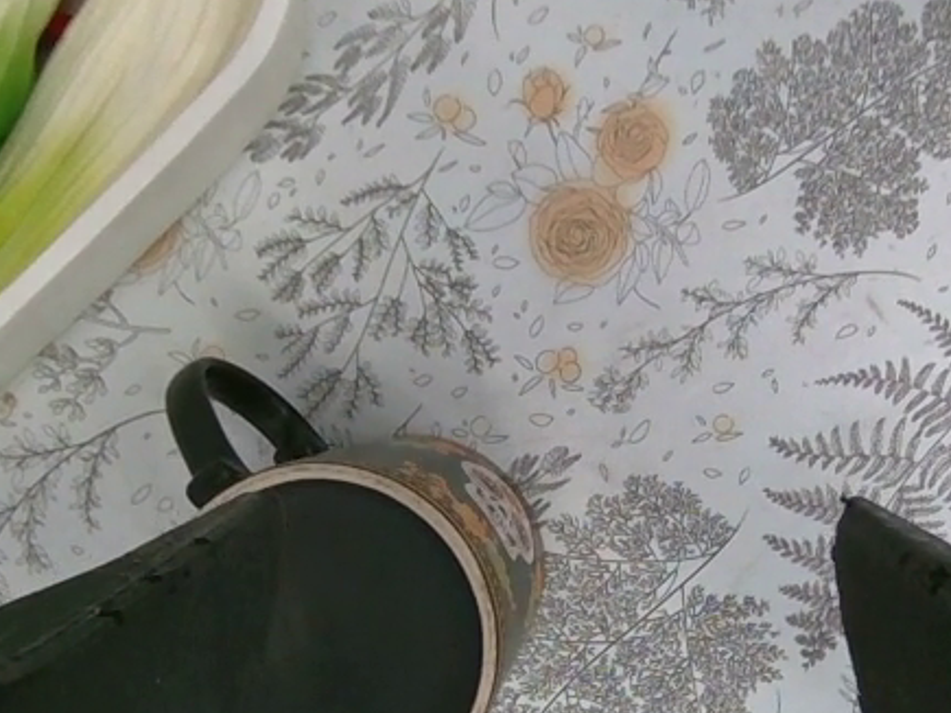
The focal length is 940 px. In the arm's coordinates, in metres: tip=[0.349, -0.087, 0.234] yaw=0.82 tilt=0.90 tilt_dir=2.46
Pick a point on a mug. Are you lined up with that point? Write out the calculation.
Mug: pixel (403, 560)
Where the gripper would land if lowered straight down: (610, 457)
Offset right in the picture ~ -0.054 m
Offset up in the picture ~ -0.024 m
Picture right, in the arm's axes = (cos(yaw), sin(yaw)) = (cos(0.82), sin(0.82)) = (0.682, 0.731)
Picture up, in the arm's axes = (-sin(yaw), cos(yaw)) = (-0.731, 0.682)
Move = offset right * picture right + offset up * picture up = -0.054 * (0.682, 0.731) + (-0.024) * (-0.731, 0.682) = (-0.019, -0.056) m
Target = tip + move = (0.349, -0.087) + (-0.019, -0.056) = (0.330, -0.143) m
Length of the move = sqrt((-0.019)**2 + (-0.056)**2) = 0.059 m
Lined up (within 0.02 m)? 0.059 >= 0.02, so no
